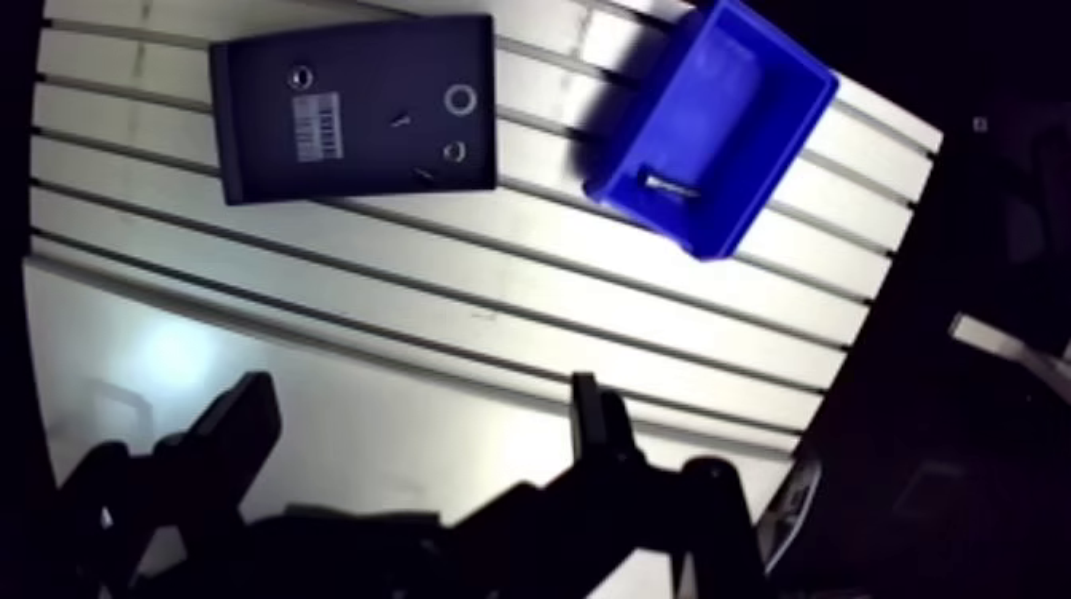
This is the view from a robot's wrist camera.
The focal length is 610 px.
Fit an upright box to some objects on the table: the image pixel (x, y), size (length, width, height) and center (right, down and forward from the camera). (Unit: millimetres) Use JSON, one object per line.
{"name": "black tray", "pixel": [392, 107], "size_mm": [205, 128, 30], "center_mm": [-133, -137, 413]}

